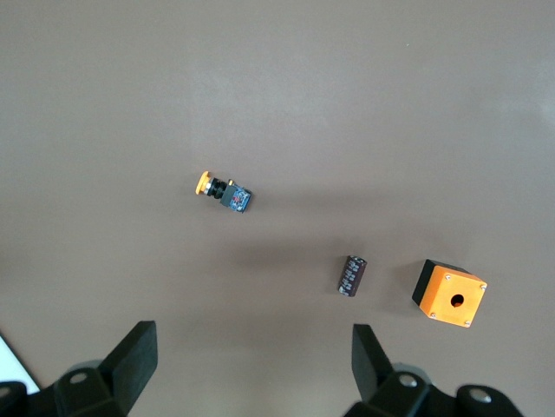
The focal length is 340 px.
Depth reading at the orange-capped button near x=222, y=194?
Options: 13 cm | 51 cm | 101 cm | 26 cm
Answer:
51 cm
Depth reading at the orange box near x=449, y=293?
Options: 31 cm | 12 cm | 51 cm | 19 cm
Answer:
51 cm
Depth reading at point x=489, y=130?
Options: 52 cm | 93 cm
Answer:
52 cm
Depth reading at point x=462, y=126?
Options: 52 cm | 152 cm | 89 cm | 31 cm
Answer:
52 cm
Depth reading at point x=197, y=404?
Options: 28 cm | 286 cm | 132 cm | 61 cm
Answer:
61 cm
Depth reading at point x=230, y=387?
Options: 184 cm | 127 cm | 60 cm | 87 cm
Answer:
60 cm
